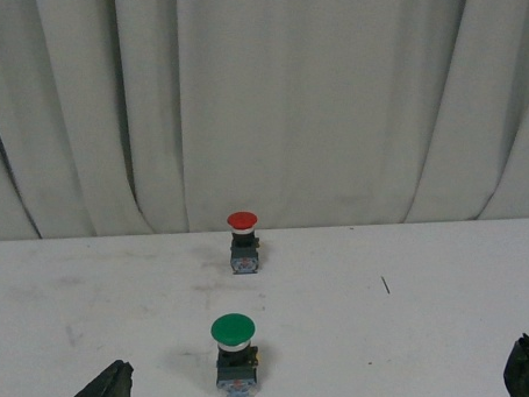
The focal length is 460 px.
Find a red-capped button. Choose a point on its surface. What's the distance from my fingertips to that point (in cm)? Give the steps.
Where the fingertips would meet: at (300, 362), depth ≈ 10.0 cm
Red-capped button: at (238, 220), depth ≈ 58.2 cm
Ahead = object depth - fingertip depth = 58.2 - 10.0 = 48.2 cm
Right of the fingertips ≈ -4.0 cm
Down from the fingertips ≈ -7.0 cm
Total distance = sqrt(ahead^2 + right^2 + down^2) = sqrt(48.2^2 + (-4.0)^2 + (-7.0)^2) = 48.9 cm
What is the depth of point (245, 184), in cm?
65.5
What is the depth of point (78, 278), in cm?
61.2
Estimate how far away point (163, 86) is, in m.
0.569
